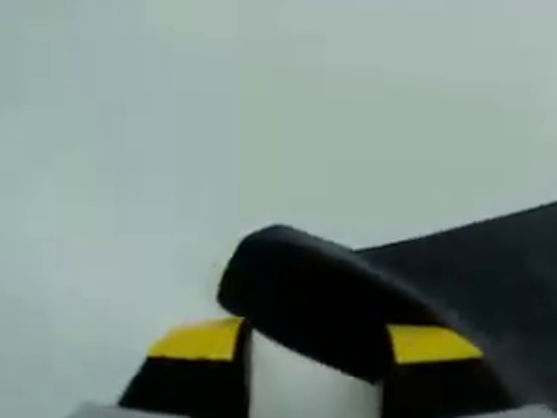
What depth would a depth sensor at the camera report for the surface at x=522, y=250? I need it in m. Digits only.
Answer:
0.157
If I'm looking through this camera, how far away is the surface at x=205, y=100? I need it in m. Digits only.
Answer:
0.228
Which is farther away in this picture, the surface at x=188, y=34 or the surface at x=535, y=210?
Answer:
surface at x=188, y=34
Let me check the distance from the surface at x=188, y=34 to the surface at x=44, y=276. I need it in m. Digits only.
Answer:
0.227
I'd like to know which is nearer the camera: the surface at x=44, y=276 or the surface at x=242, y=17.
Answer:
surface at x=44, y=276
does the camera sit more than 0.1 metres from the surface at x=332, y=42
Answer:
Yes
